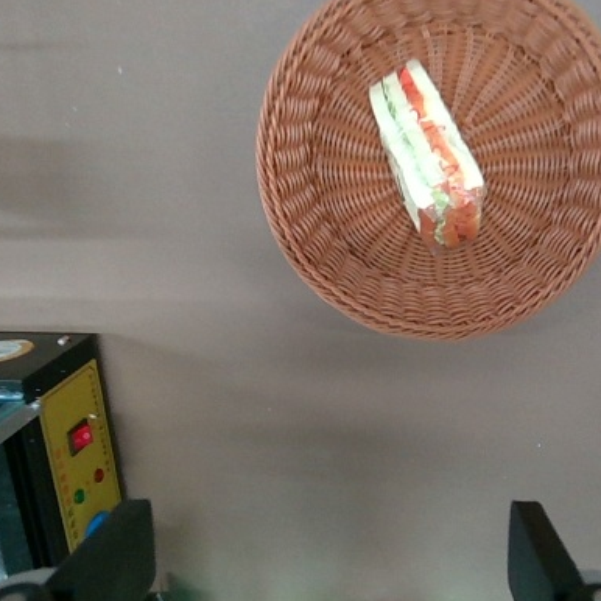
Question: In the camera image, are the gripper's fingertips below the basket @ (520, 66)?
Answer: Yes.

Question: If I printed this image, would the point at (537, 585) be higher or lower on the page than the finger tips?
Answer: Lower.

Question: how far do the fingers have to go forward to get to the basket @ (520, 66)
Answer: Approximately 14.1 inches.

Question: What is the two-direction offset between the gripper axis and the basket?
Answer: 5.0 inches right, 7.8 inches up.

